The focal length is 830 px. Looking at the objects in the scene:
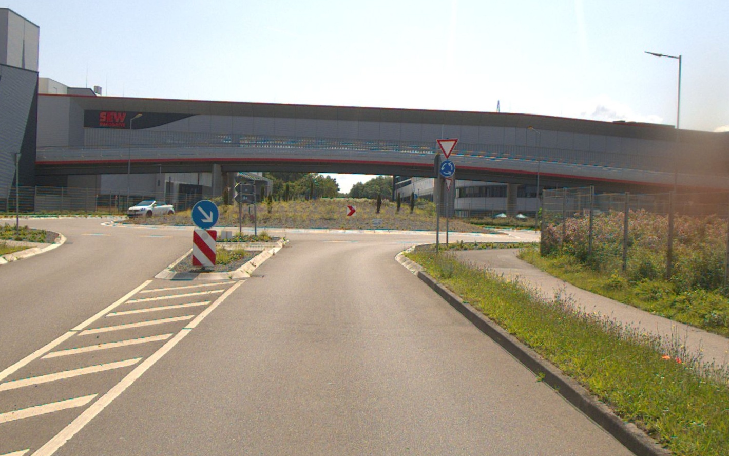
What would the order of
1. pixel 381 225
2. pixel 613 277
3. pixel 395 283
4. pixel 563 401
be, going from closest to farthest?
pixel 563 401 < pixel 395 283 < pixel 613 277 < pixel 381 225

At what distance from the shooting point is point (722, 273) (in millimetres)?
14947

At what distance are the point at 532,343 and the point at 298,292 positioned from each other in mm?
6634

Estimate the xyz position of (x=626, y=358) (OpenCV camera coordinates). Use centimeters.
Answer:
(233, 110, 744)

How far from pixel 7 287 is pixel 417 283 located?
7.78 m

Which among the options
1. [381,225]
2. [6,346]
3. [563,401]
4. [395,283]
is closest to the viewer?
[563,401]

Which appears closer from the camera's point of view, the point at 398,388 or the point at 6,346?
the point at 398,388

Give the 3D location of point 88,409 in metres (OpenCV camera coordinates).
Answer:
(-2.04, 1.27, 6.11)

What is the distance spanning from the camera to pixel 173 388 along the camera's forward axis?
6.90 m

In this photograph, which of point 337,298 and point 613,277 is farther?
point 613,277

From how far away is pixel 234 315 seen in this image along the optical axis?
37.8 ft

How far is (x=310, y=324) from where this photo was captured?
11.0 m

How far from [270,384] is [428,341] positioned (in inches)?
119

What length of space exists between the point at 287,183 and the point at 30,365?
5407cm

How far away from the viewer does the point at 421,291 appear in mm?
15201

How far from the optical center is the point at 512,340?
9227 mm

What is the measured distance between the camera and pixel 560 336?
854cm

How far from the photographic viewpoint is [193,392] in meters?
6.76

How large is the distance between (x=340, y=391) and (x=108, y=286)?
966 cm

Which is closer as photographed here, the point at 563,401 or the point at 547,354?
the point at 563,401

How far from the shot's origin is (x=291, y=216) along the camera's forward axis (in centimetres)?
4841

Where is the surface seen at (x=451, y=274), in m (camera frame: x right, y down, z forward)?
(1.74, 0.88, 16.57)

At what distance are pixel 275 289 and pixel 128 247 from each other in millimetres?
14447
